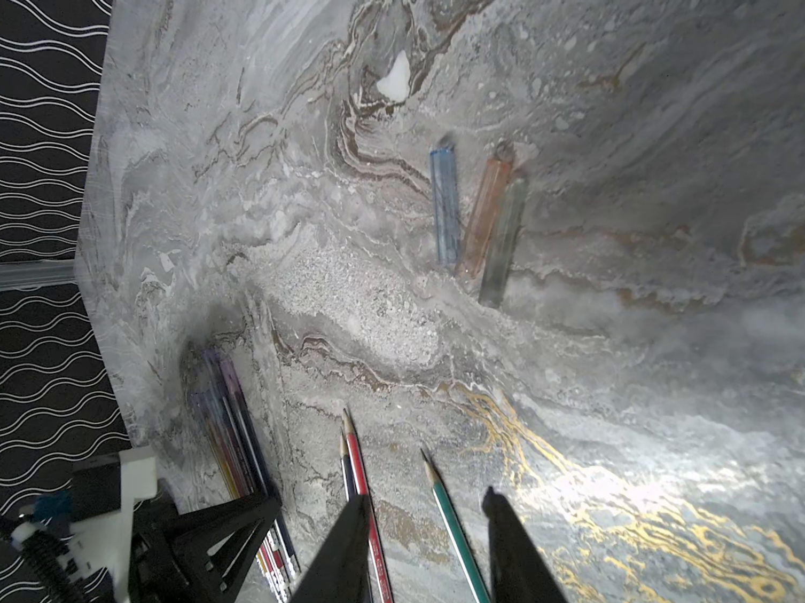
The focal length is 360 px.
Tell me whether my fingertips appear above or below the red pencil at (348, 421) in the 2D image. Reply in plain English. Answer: The fingertips appear below the red pencil at (348, 421) in the 2D image.
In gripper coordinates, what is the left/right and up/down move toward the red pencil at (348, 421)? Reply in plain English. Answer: The sideways and vertical offset from the gripper's axis to the red pencil at (348, 421) is 5.8 centimeters to the left and 7.7 centimeters down.
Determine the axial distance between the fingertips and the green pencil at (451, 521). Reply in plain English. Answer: Close to 6.5 centimeters.
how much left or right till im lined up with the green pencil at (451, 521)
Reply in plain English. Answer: Should be 0.9 centimeters to the right.
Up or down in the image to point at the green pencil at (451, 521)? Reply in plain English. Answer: Go down.
